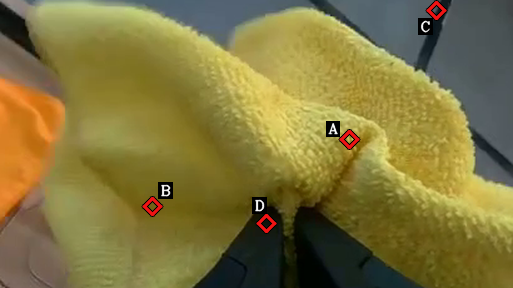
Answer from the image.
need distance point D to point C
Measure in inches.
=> 96.3
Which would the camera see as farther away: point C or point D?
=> point C
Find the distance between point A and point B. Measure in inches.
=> 2.5
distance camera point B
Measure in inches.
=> 5.0
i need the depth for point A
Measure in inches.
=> 4.2
